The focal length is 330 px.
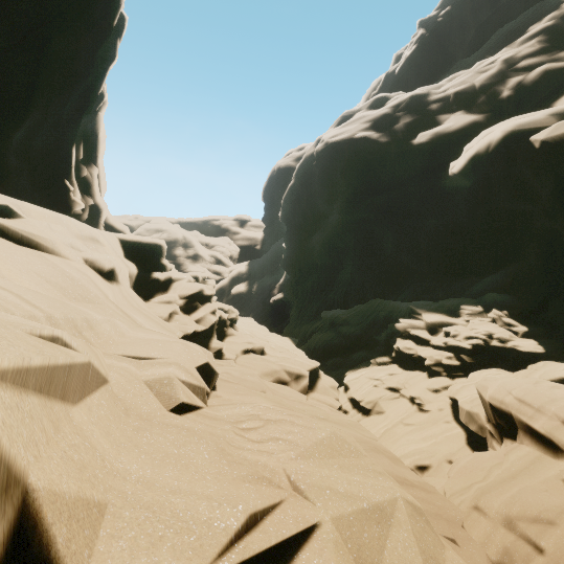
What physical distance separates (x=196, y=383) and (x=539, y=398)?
10940 millimetres

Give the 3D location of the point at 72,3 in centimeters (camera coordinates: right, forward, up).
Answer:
(-850, 1400, 1136)

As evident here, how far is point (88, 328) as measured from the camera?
341 cm

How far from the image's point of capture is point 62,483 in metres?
1.15

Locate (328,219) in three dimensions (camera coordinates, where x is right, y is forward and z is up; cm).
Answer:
(646, 4593, 868)

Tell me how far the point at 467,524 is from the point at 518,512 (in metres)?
1.29

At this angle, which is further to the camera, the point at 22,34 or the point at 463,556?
the point at 22,34

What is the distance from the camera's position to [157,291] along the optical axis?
9.79 meters

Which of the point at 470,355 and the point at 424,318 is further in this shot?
the point at 424,318

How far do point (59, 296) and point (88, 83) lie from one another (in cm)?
1867

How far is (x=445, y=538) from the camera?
494 cm

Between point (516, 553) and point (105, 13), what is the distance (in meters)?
23.7

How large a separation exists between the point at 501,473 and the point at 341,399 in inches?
411

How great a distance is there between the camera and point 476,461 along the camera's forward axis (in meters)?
9.84

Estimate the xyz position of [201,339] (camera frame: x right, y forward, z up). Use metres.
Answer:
(-2.31, 9.82, -1.66)

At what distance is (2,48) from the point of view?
526 inches

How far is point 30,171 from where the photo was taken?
18845mm

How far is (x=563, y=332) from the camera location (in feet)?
54.9

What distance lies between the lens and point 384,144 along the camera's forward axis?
122 feet

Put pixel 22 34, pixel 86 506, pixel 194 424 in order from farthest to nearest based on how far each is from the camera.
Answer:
pixel 22 34 → pixel 194 424 → pixel 86 506

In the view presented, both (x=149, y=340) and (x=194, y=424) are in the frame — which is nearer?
(x=194, y=424)

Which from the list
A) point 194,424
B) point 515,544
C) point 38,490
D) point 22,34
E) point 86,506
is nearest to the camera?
point 38,490

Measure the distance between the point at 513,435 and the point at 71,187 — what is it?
2494 cm
